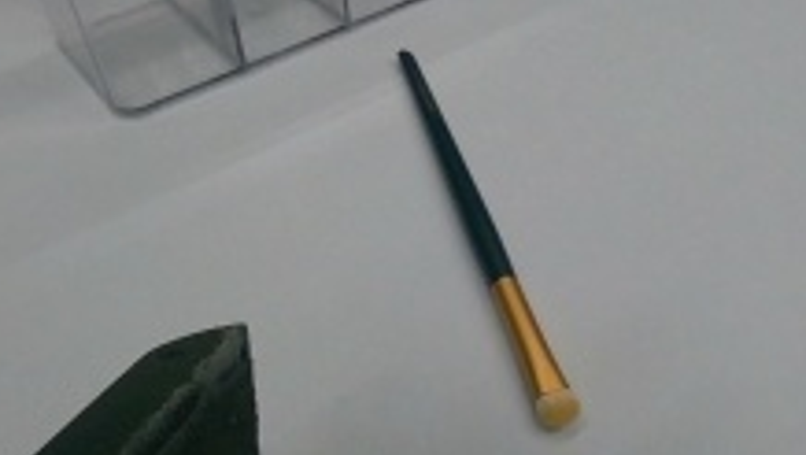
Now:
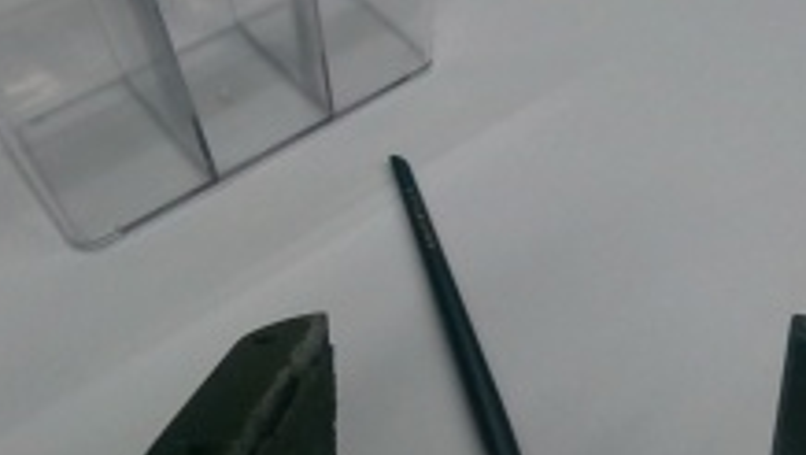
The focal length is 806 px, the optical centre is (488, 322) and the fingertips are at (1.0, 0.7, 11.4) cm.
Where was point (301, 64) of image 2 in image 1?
out of view
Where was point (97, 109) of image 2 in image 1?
[146, 18]
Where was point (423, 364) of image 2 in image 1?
[421, 202]
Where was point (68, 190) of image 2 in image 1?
[115, 75]
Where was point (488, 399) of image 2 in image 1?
[480, 220]
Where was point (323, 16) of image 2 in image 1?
out of view
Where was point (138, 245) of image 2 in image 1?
[171, 116]
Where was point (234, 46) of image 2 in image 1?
out of view
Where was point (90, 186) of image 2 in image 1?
[134, 73]
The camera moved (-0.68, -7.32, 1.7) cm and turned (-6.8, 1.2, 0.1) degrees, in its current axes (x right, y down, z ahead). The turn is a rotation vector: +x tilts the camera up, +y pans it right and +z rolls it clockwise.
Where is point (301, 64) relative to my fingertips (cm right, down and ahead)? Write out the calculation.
Same point in image 1: out of view, so can't triangulate
Estimated depth: about 22.5 cm
Right of the camera = (x - centre x) * depth / focal length = (301 - 488) * 22.5 / 806 = -5.2 cm
Down from the camera = (y - centre y) * depth / focal length = (64 - 322) * 22.5 / 806 = -7.2 cm
From the fingertips = (right, down, depth) - fingertips = (-5.2, -7.2, 22.5) - (1.0, 0.7, 11.4) = (-6.2, -7.9, 11.1) cm
Would the fingertips close on that exact spot? no
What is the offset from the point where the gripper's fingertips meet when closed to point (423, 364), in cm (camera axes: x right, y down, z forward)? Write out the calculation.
Same point in image 1: (421, 202)
Lens distortion: small
With the camera's turn undone = (421, 202) rotated by (6.8, -1.2, -0.1) degrees = (402, 102)
Parallax in y = 102 - 364 = -262 px
Pixels from centre = 102 - 322 = -220 px
Depth = (focal length * move down - pixels from centre * move ahead) / parallax = (806 * (-7.32) - (-220) * 1.7) / (-262) = (-5899.92 - (-374)) / (-262) = -5525.92 / (-262) = 21.1 cm
Right of the camera = (x - centre x) * depth / focal length = (423 - 488) * 21.1 / 806 = -1.7 cm
Down from the camera = (y - centre y) * depth / focal length = (364 - 322) * 21.1 / 806 = 1.1 cm
From the fingertips = (right, down, depth) - fingertips = (-1.7, 1.1, 21.1) - (1.0, 0.7, 11.4) = (-2.7, 0.4, 9.7) cm
Would the fingertips close on that exact spot? no
